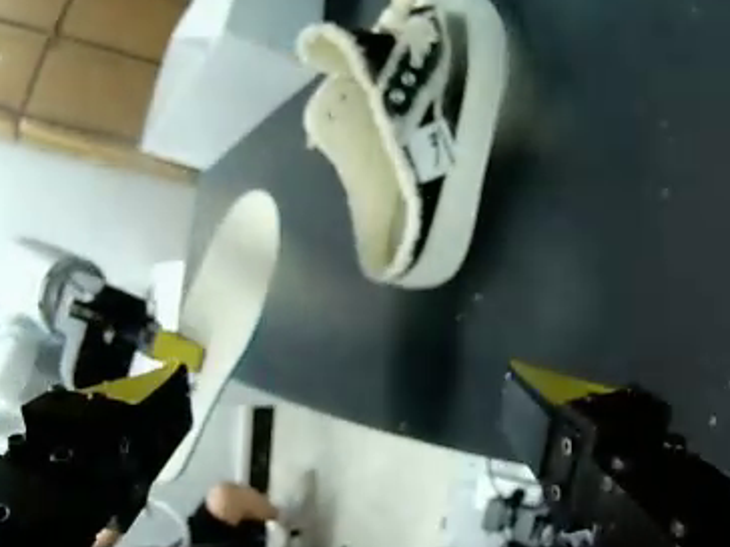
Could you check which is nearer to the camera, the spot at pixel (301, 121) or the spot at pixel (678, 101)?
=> the spot at pixel (678, 101)
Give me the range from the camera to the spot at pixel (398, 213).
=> 30.7 centimeters
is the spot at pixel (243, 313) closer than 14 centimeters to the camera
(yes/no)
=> no
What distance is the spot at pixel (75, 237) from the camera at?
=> 128.6 centimeters
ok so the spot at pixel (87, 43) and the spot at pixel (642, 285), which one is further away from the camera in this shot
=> the spot at pixel (87, 43)
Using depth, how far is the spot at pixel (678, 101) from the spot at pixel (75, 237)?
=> 165.8 centimeters
